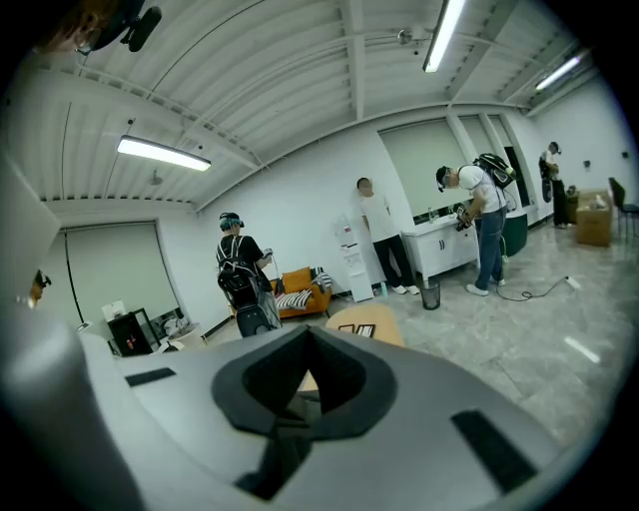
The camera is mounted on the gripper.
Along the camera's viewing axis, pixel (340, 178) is 208 cm out.
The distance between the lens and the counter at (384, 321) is 83 cm.
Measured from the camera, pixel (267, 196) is 241 cm away.
